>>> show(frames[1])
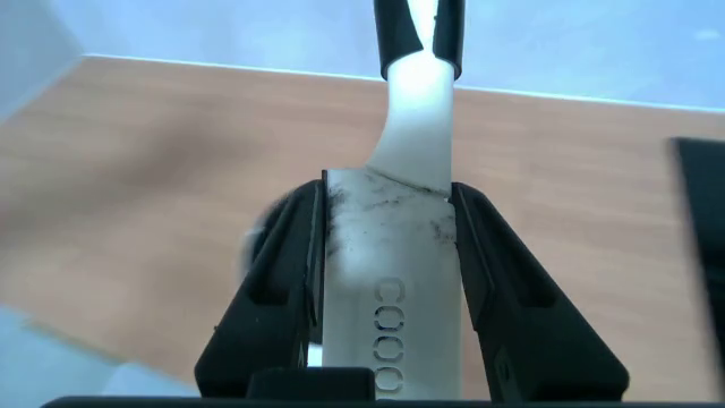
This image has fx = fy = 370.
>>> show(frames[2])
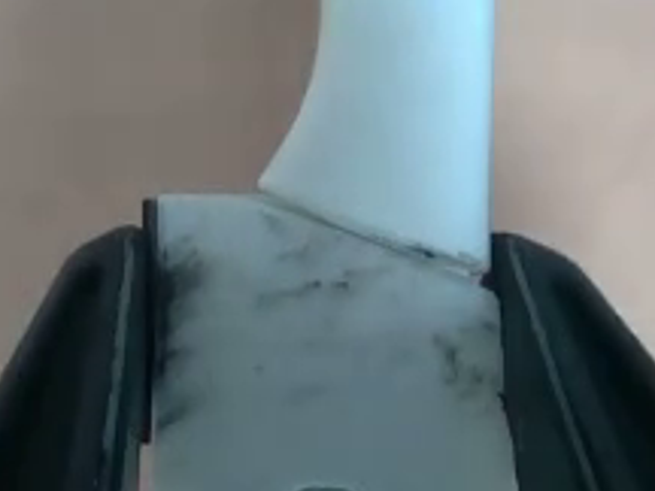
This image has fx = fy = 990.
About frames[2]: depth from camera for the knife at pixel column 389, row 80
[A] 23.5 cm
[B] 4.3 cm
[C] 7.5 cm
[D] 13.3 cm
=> [D]
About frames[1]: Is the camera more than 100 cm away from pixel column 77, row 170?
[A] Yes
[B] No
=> [B]
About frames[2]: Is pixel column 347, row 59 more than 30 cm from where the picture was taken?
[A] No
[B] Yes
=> [A]
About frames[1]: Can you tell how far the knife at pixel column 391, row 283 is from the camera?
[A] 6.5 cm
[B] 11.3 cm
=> [B]
